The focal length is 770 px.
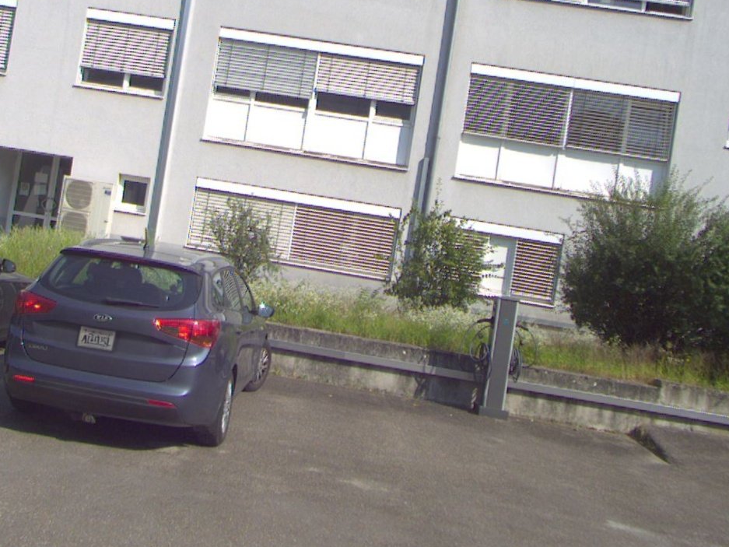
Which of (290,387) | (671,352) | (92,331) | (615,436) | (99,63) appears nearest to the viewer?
(92,331)

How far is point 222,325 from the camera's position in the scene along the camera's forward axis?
19.0 feet

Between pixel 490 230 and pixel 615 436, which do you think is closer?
pixel 615 436

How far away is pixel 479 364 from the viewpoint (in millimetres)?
10510

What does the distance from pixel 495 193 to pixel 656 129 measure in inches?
203

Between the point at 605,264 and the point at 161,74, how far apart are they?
9.44 m

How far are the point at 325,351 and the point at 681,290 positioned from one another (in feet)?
17.5

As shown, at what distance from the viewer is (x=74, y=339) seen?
537 centimetres

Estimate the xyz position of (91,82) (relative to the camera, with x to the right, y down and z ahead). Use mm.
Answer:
(-5789, -3894, 15601)

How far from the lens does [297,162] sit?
15762 millimetres

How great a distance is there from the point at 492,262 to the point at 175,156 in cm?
688

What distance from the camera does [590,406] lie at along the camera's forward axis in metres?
10.6

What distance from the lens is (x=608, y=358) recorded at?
1090cm

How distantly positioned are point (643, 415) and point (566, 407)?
38.3 inches

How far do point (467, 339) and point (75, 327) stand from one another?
6506 millimetres

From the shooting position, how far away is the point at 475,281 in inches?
539

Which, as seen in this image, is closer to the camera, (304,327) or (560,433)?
(560,433)

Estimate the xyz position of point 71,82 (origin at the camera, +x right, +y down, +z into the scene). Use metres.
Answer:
(-6.17, -3.89, 15.46)

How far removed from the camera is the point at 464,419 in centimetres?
947

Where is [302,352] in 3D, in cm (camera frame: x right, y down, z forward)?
(-86, 102, 1033)

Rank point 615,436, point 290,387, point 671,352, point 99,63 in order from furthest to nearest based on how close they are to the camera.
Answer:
point 99,63, point 671,352, point 615,436, point 290,387

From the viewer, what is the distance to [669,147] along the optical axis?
16.4 meters

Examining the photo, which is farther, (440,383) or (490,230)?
(490,230)
